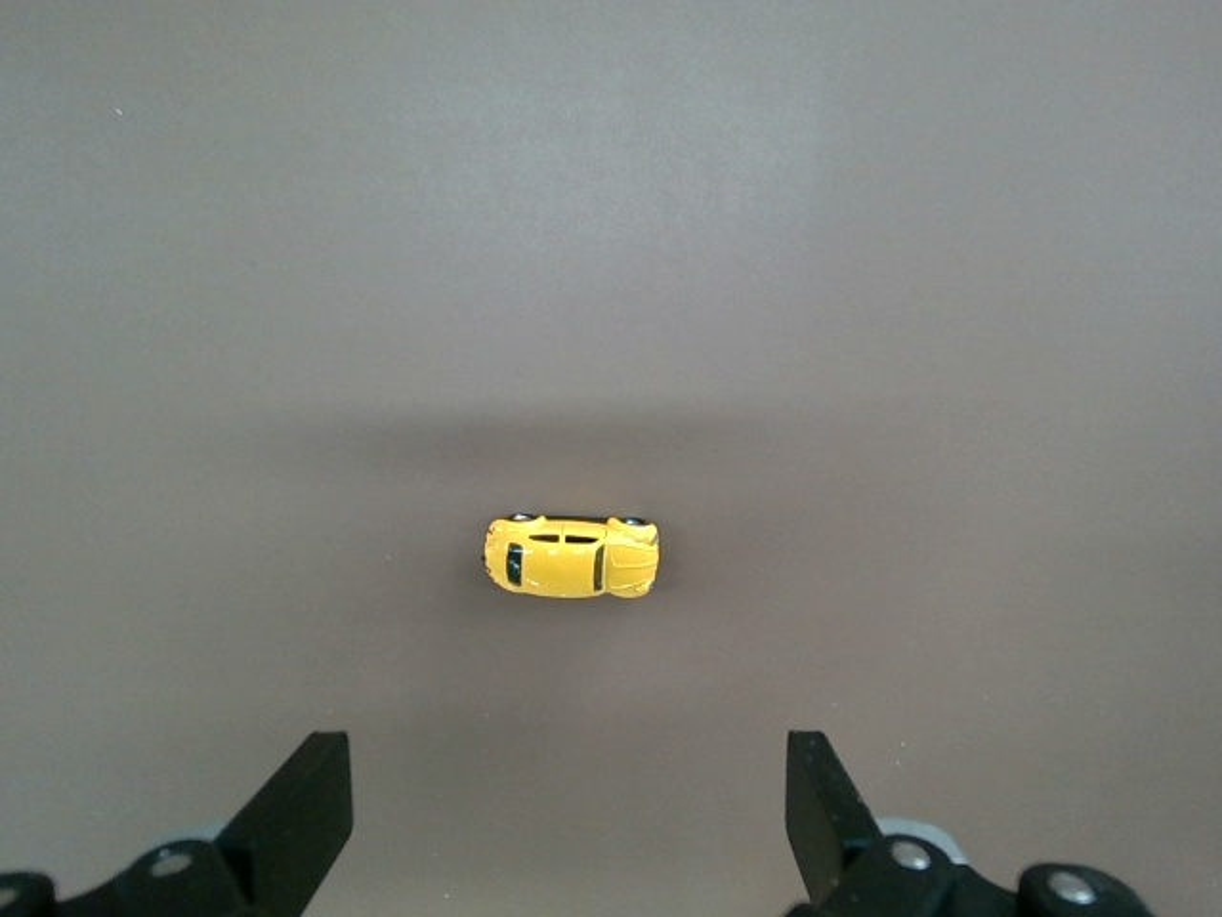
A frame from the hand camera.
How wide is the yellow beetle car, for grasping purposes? around 4.6 cm
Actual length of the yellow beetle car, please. around 10.2 cm
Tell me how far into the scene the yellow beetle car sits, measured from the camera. around 41.7 cm
